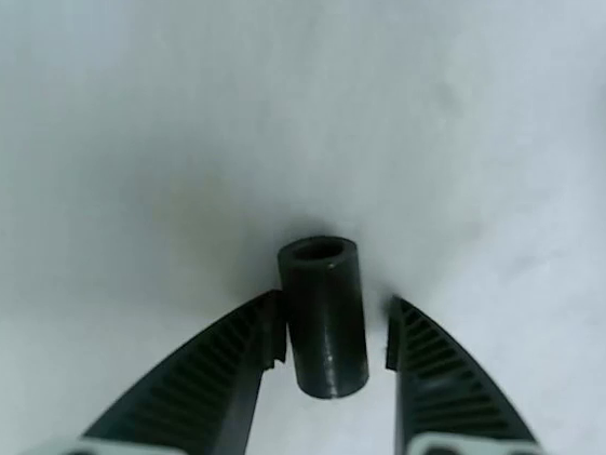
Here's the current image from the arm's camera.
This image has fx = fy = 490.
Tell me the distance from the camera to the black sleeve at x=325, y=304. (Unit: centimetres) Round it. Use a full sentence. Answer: In this image, the depth of the black sleeve at x=325, y=304 is roughly 12 cm.
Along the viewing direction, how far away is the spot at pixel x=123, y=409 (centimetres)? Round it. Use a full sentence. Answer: From where the picture was taken, the spot at pixel x=123, y=409 is about 9 cm away.
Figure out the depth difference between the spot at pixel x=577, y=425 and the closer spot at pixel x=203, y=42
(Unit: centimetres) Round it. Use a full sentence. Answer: With the spot at pixel x=203, y=42 set to zero depth, the spot at pixel x=577, y=425 sits at 4 cm.
